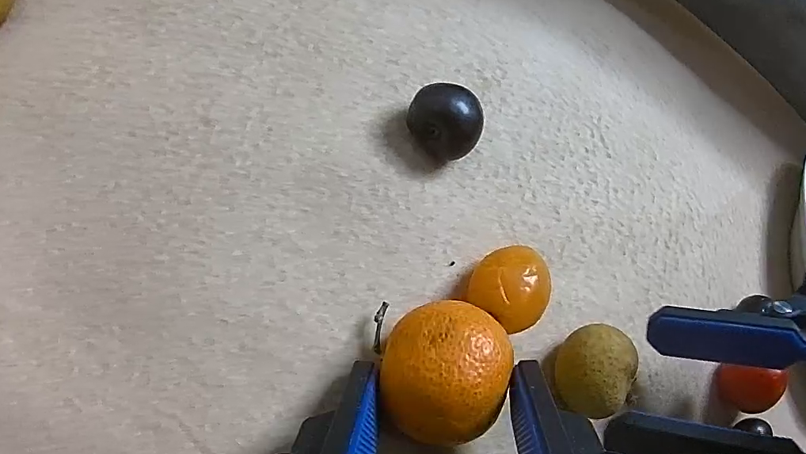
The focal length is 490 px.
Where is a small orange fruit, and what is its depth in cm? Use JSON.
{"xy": [449, 357], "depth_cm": 10.5}
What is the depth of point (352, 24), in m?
0.152
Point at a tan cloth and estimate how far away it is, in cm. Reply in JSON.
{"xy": [115, 232], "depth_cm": 10.5}
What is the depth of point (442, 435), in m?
0.107
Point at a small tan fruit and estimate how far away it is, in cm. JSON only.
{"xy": [594, 368], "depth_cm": 13.6}
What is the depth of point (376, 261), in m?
0.136
